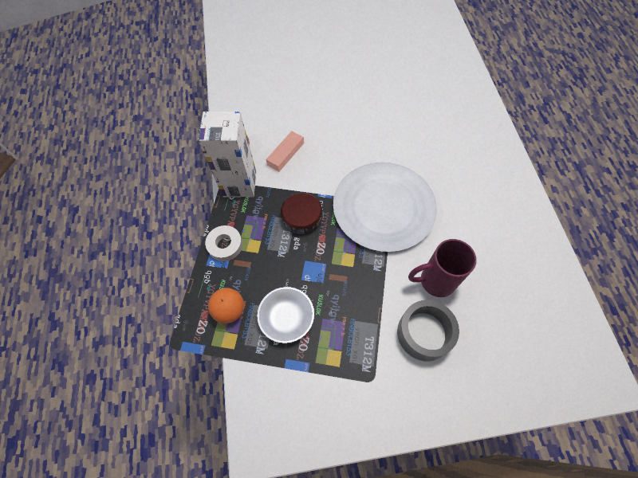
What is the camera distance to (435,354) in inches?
26.67

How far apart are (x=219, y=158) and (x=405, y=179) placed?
1.287 ft

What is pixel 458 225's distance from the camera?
2.742 ft

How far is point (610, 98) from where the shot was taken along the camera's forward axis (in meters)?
2.012

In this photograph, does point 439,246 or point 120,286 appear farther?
point 120,286

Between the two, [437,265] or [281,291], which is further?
[281,291]

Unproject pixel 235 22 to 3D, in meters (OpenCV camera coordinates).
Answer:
(-0.231, -0.600, 1.119)

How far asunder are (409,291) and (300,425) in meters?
0.311

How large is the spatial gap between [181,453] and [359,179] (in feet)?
3.686

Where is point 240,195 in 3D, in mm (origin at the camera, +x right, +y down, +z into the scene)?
(-168, -93, 866)

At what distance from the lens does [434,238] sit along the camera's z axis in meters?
0.824

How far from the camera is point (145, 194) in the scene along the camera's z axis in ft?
5.924

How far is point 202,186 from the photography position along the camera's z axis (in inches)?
71.71

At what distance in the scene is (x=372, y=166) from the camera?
88.6 centimetres

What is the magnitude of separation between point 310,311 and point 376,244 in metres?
0.190

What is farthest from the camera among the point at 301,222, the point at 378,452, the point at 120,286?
the point at 120,286

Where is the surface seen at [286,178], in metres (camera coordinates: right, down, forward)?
(-0.071, -0.133, 0.892)

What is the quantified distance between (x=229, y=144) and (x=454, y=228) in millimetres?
476

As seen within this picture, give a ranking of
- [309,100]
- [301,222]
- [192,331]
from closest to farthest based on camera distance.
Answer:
1. [192,331]
2. [301,222]
3. [309,100]

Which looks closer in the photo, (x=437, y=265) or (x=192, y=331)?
(x=437, y=265)

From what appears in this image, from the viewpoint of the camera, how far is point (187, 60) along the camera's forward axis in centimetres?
217.2

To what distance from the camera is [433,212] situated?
0.834 m

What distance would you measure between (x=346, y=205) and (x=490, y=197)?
309mm
